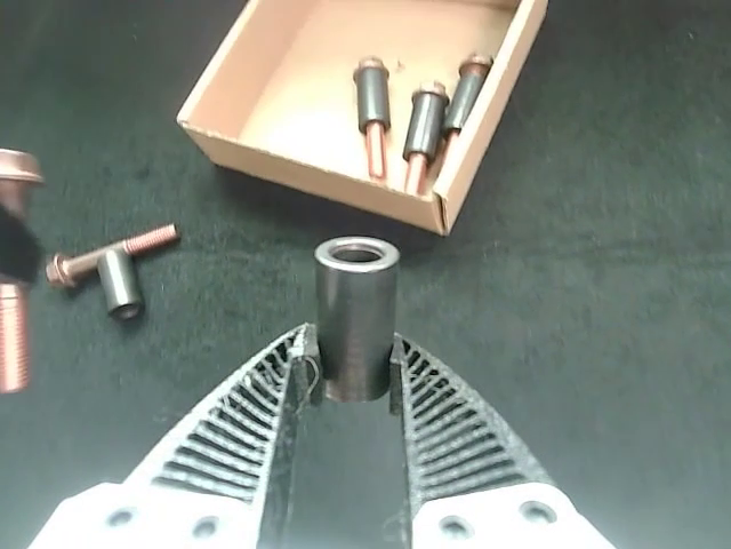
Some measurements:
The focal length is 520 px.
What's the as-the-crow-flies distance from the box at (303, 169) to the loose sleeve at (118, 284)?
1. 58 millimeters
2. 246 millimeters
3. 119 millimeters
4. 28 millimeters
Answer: 3
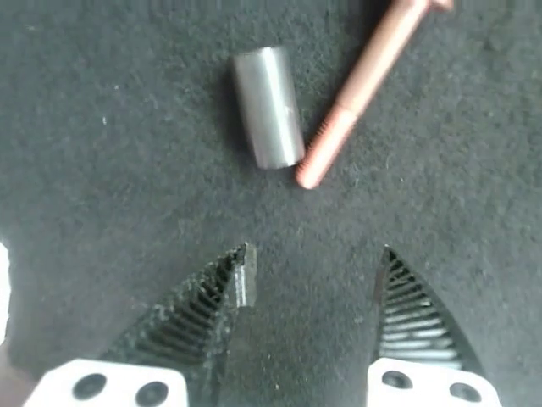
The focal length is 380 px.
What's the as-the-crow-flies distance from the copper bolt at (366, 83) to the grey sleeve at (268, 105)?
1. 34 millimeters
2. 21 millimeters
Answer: 1
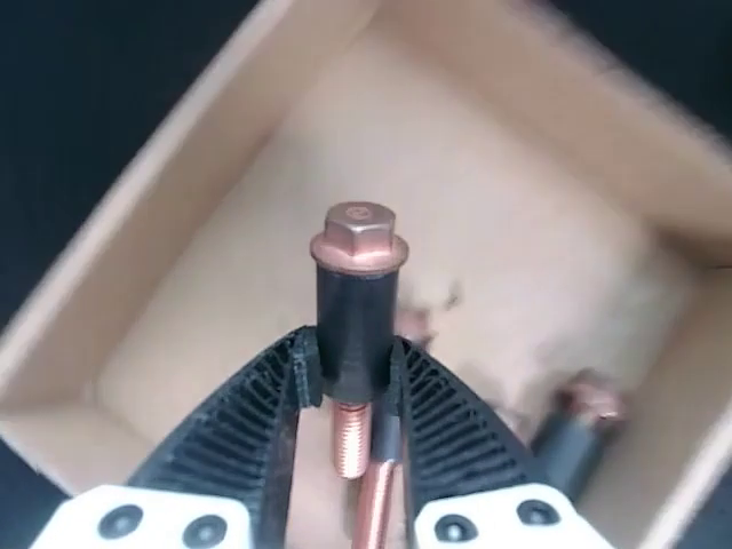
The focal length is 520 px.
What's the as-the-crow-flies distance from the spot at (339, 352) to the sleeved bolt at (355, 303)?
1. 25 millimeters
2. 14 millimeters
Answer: 2
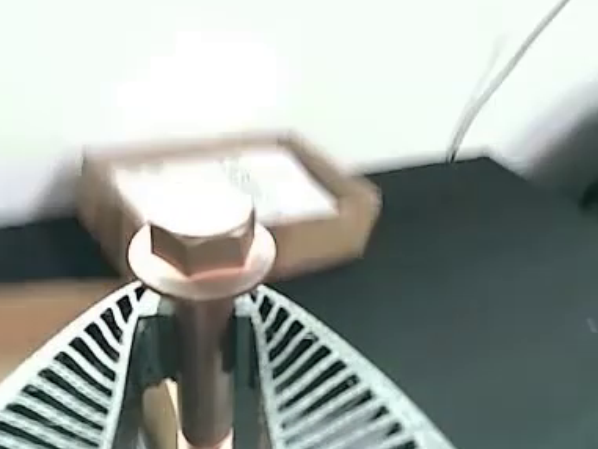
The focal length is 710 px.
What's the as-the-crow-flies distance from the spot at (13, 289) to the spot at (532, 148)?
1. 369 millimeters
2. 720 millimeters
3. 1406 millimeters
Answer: 2
